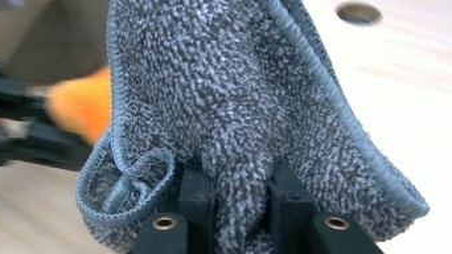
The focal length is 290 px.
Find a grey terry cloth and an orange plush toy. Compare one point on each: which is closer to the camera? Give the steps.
Grey terry cloth: pixel (229, 101), depth: about 8.4 cm
Orange plush toy: pixel (79, 102), depth: about 14.1 cm
Comparison: 8.4 < 14.1
Answer: grey terry cloth
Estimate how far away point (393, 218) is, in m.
0.087
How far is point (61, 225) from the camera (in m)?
0.208
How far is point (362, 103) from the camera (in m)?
0.256
